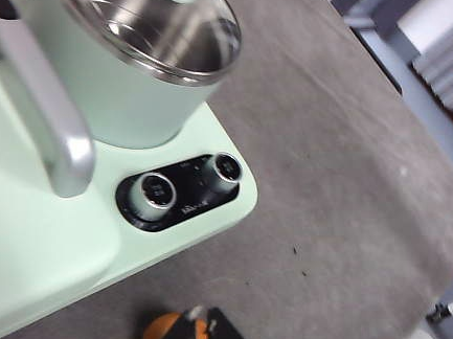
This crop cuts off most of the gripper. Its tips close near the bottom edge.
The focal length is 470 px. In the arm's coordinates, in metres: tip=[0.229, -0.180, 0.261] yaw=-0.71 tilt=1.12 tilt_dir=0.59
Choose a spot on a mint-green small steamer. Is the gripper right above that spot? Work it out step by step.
Mint-green small steamer: at (121, 85)
Where the gripper would land: below the picture
Gap right in the picture ~ -0.010 m
Gap up in the picture ~ 0.220 m
Picture right, in the arm's axes = (cos(yaw), sin(yaw)) = (cos(-0.71), sin(-0.71)) = (0.758, -0.652)
Picture up, in the arm's axes = (-sin(yaw), cos(yaw)) = (0.652, 0.758)
Move = gap right * picture right + gap up * picture up = -0.010 * (0.758, -0.652) + 0.220 * (0.652, 0.758) = (0.136, 0.173) m
Target = tip + move = (0.229, -0.180) + (0.136, 0.173) = (0.365, -0.007) m
Distance to move = sqrt(0.136**2 + 0.173**2) = 0.220 m
Lined up (within 0.02 m)? 0.220 >= 0.02, so no
